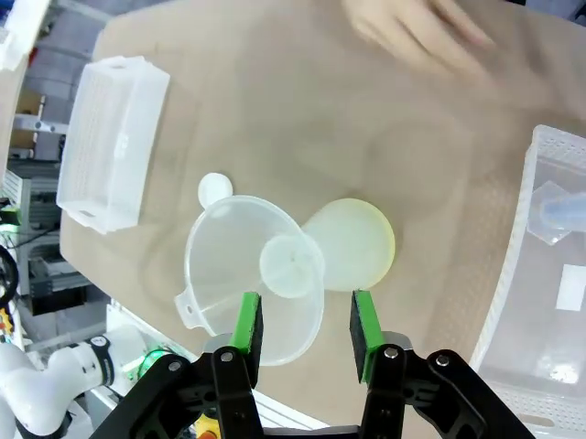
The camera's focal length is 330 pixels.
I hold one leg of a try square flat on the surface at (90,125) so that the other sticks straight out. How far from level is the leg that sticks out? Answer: 9 degrees
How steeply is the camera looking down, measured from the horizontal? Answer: 65 degrees
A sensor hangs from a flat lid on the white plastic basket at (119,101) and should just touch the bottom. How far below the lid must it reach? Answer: 7 centimetres
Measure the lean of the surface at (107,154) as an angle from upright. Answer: 87 degrees
